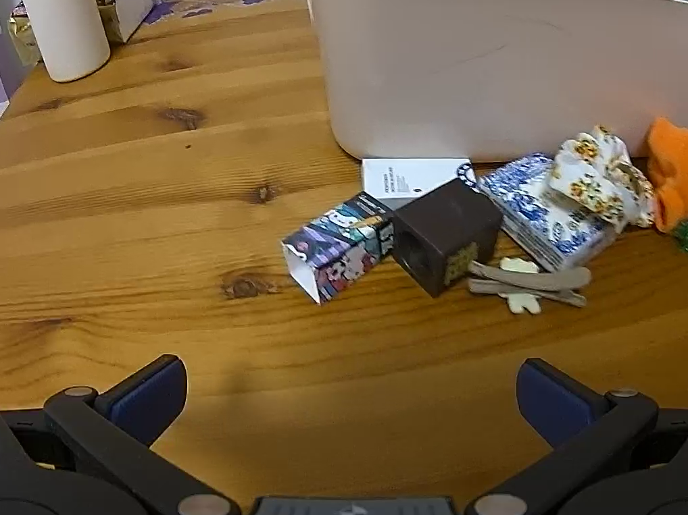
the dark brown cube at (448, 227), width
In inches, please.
2.0
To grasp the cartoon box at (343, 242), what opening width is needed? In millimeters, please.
33
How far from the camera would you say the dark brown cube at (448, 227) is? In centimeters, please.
21.1
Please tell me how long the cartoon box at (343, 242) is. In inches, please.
2.1
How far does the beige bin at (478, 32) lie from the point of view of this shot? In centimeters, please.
20.8
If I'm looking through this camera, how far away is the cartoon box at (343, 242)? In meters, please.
0.218
